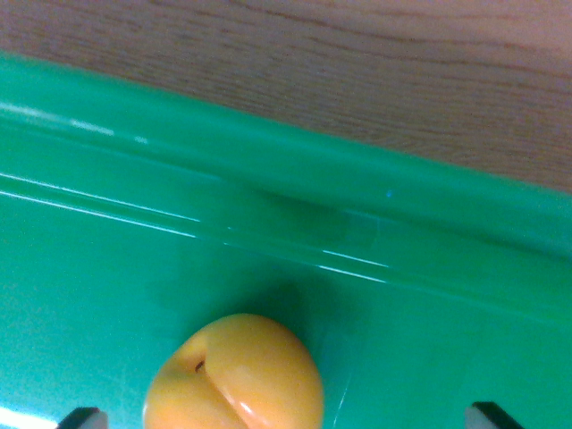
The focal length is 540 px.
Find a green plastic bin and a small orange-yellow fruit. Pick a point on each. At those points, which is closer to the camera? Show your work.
Green plastic bin: pixel (162, 214), depth ≈ 22.2 cm
Small orange-yellow fruit: pixel (243, 374), depth ≈ 17.8 cm
Depths: 17.8 < 22.2
Closer: small orange-yellow fruit
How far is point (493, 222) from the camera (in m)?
0.10
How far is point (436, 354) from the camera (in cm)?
22.9
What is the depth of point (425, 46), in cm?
22.9
